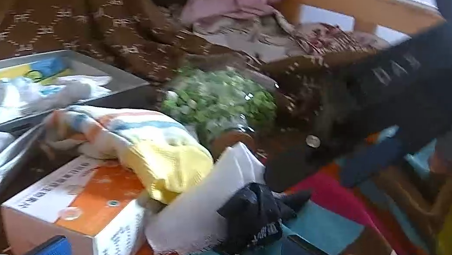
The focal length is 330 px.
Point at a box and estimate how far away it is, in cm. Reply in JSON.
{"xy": [86, 221], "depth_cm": 18.0}
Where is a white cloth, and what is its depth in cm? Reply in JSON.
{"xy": [203, 208], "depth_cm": 22.3}
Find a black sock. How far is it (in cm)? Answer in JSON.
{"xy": [253, 215], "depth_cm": 21.9}
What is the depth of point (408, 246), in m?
0.208
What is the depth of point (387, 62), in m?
0.102
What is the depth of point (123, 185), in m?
0.224
